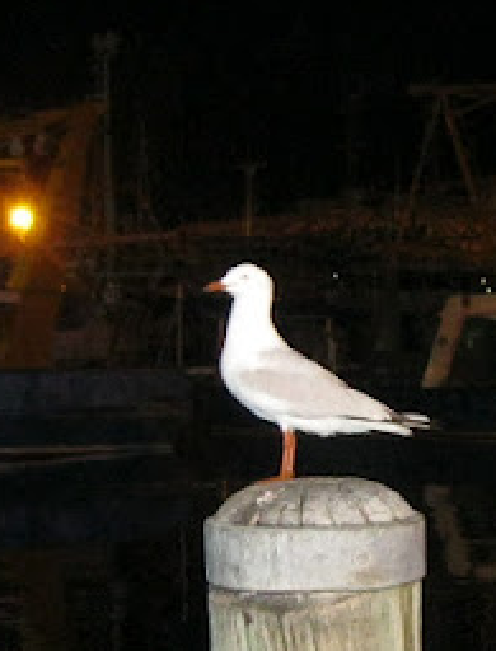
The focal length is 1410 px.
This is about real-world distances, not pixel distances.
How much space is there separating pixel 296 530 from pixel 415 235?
177 ft

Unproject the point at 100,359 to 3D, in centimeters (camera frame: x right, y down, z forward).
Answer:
(-505, 120, 4869)

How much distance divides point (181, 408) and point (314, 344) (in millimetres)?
27642

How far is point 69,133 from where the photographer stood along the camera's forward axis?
37.0m

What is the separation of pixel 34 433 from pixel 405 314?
35.9 m

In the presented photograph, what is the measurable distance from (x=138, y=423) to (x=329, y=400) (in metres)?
28.5

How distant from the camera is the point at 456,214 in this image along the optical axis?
51623 mm

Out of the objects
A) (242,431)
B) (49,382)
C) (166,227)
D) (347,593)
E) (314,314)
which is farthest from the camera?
(166,227)

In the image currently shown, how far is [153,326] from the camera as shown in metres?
61.2

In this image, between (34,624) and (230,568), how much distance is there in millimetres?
9921

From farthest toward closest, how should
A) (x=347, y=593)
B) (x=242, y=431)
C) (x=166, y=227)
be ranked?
(x=166, y=227) > (x=242, y=431) > (x=347, y=593)

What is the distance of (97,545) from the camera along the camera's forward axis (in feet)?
57.4

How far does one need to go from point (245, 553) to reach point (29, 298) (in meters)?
33.2

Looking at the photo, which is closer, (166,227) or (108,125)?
(108,125)

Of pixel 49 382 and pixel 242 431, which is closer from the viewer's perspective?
pixel 49 382

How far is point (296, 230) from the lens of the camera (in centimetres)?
5487

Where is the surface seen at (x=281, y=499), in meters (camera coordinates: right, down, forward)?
(0.07, 0.34, 2.76)

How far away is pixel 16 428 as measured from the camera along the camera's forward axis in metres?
31.0

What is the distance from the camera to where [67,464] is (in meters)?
31.4

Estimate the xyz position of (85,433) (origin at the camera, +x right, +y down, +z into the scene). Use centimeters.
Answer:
(-367, 245, 3200)

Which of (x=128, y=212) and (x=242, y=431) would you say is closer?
(x=242, y=431)

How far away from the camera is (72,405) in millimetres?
31840

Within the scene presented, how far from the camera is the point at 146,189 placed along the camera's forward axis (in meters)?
64.2
